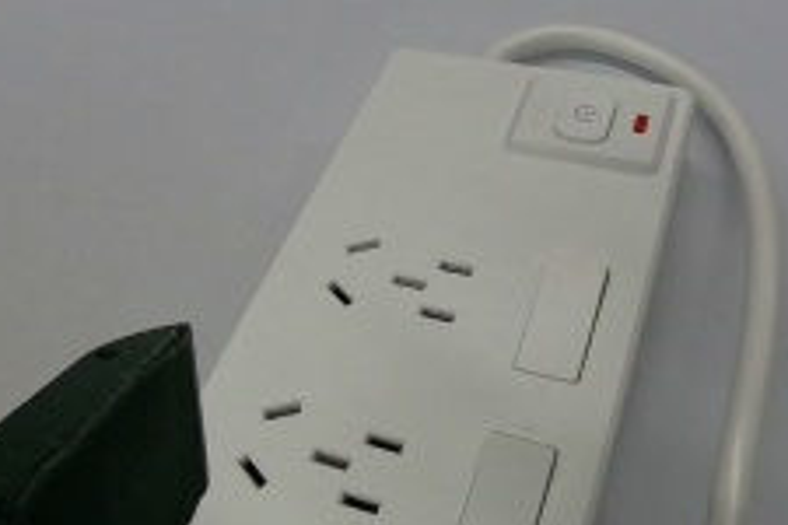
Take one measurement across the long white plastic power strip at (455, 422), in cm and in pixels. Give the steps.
True span ≈ 8.4 cm
Opposite edges: (222, 363), (606, 461)
Span in the image = √((606 - 222)² + (461 - 363)²) = 396 px
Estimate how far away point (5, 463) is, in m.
0.064
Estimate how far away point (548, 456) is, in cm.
14.6
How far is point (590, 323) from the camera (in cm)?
16.1
